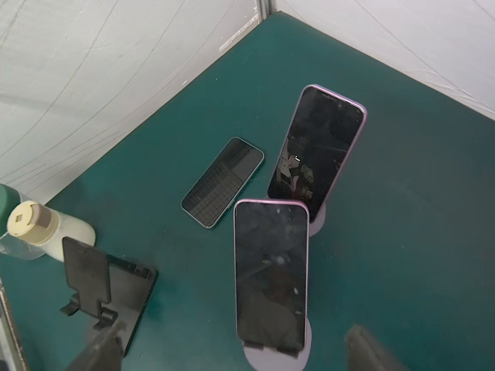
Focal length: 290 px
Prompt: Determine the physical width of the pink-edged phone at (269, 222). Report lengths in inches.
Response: 2.7 in

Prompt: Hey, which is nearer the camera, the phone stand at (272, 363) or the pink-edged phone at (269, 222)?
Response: The pink-edged phone

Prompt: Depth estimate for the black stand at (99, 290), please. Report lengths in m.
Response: 0.342 m

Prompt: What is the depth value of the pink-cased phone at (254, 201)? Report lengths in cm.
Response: 27.5 cm

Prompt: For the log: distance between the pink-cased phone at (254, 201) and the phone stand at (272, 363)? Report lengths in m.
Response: 0.205 m

